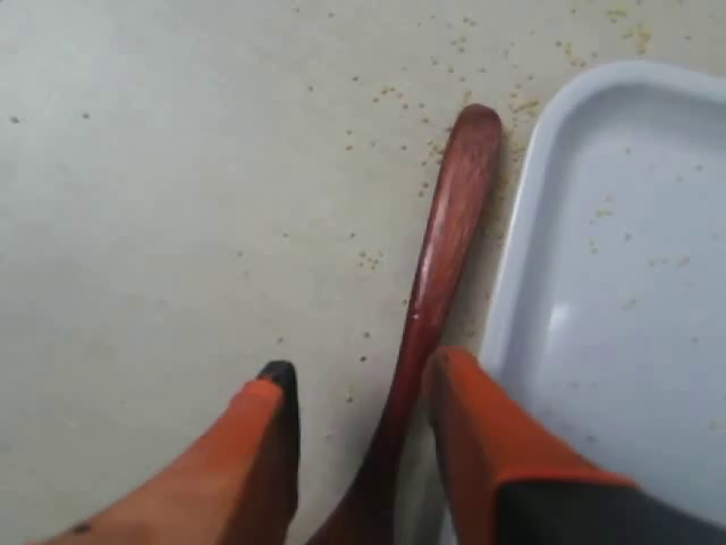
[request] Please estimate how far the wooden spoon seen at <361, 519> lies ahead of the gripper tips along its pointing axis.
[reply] 1.5 centimetres
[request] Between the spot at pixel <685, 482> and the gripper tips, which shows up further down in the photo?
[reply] the spot at pixel <685, 482>
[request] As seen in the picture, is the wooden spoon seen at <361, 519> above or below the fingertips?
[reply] below
